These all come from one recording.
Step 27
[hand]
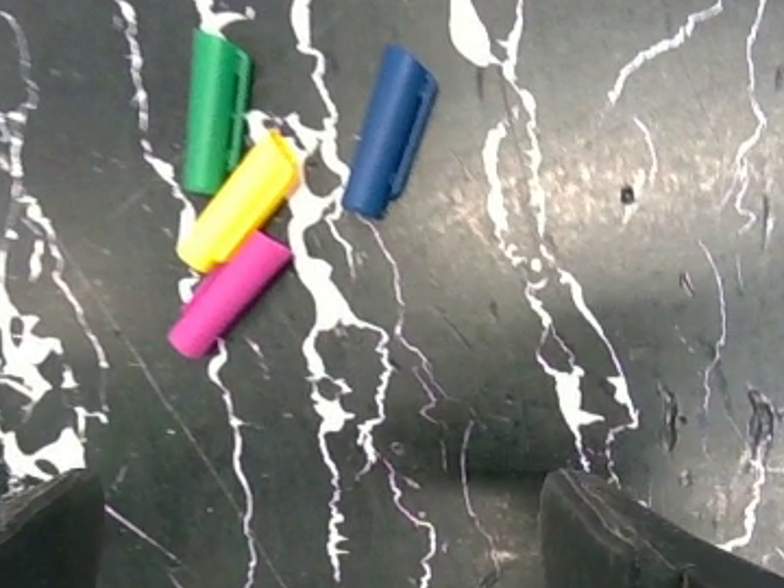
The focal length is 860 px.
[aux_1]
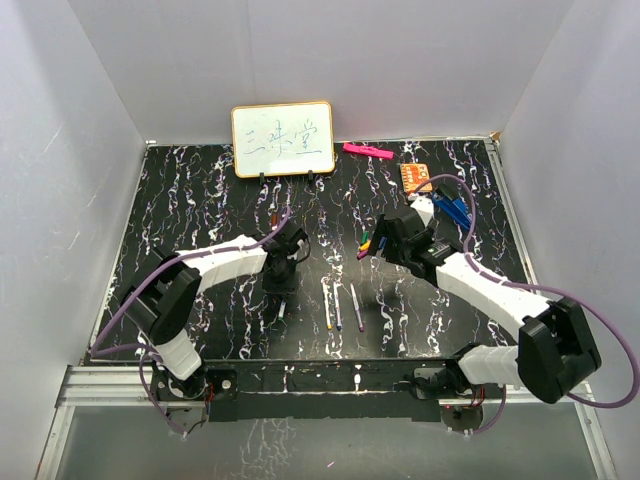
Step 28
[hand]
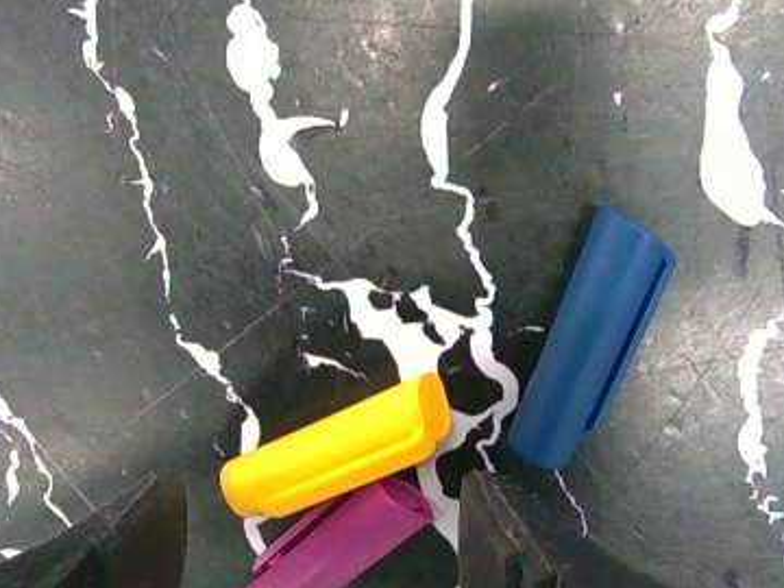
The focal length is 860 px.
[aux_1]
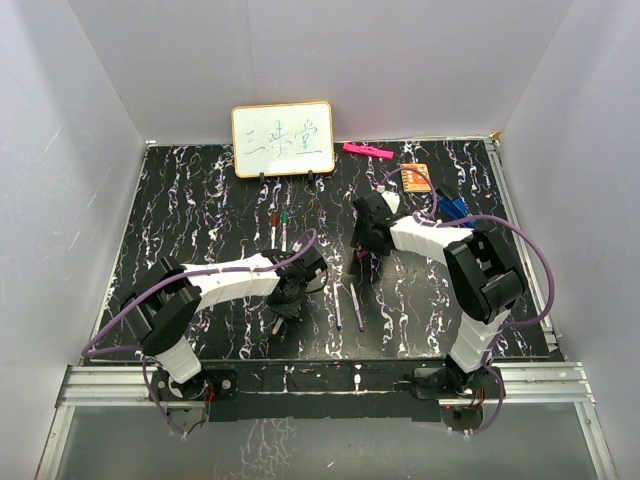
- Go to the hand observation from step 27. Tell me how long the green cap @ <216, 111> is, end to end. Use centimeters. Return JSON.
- {"answer_cm": 4.1}
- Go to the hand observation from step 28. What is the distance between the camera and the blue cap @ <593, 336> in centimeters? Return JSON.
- {"answer_cm": 13.1}
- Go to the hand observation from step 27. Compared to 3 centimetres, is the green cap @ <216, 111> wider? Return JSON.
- {"answer": false}
